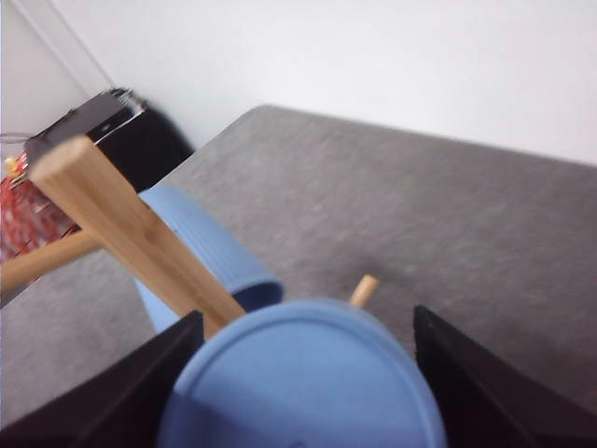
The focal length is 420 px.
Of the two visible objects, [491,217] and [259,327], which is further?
[491,217]

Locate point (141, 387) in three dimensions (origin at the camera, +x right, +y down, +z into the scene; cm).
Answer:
(-3.3, 3.3, 8.4)

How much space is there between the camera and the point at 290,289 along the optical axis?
1.732 feet

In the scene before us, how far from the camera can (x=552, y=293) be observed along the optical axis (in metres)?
0.396

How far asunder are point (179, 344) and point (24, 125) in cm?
184.1

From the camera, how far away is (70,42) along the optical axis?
146.9 centimetres

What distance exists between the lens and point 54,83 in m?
1.587

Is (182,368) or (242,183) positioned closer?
(182,368)

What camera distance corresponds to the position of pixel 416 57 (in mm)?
561

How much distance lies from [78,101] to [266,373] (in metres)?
1.865

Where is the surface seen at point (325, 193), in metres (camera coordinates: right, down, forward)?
(0.028, -0.044, 0.637)

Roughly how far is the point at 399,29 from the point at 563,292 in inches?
14.66

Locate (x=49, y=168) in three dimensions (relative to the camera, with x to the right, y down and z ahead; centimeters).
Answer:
(-8.0, -1.7, 13.3)

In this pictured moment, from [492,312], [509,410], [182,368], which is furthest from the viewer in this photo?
[492,312]

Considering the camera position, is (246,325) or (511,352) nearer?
(246,325)

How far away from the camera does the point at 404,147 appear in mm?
639

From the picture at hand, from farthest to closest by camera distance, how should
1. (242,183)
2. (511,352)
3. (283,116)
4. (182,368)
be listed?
(283,116), (242,183), (511,352), (182,368)

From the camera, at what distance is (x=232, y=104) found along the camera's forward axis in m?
1.036

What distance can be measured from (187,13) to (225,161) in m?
0.355

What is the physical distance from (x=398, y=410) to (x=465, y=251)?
41.2 cm

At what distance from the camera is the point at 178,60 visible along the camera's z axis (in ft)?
3.593

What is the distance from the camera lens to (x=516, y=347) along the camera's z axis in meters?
0.376

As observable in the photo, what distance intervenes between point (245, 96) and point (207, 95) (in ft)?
0.615
